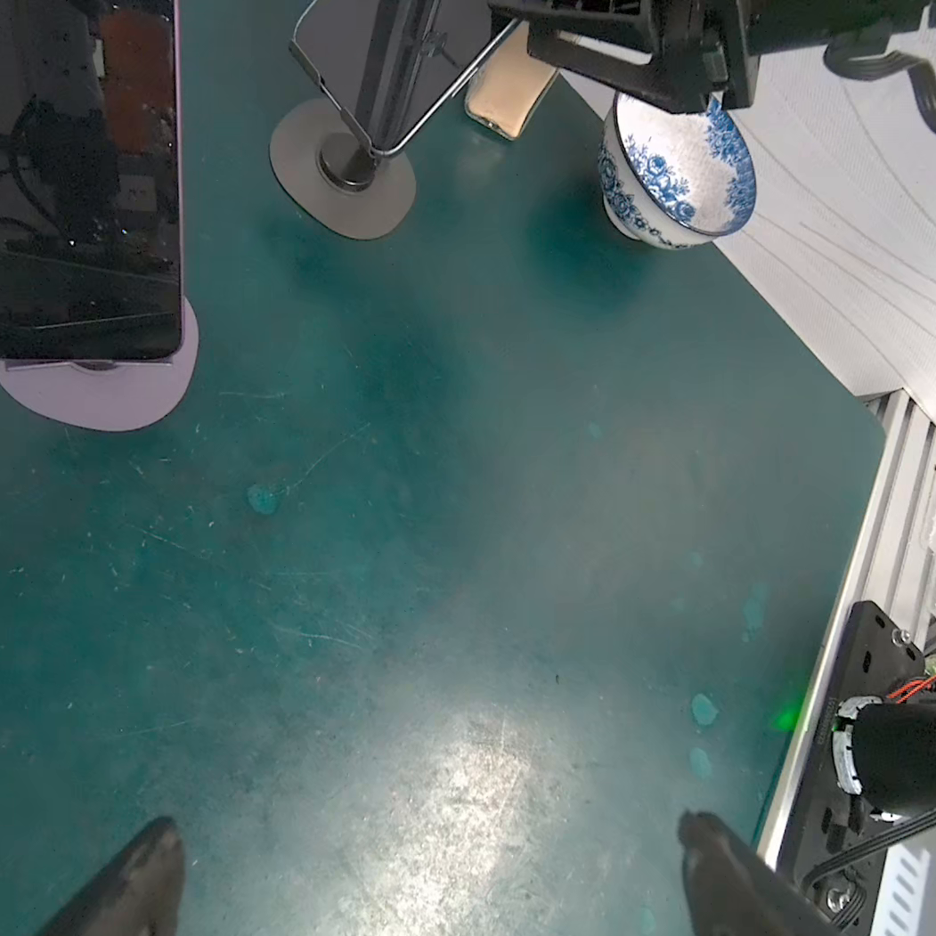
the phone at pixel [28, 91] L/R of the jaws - Left.
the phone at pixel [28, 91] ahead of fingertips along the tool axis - 13 cm.
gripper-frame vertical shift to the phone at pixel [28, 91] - Up by 11 cm.
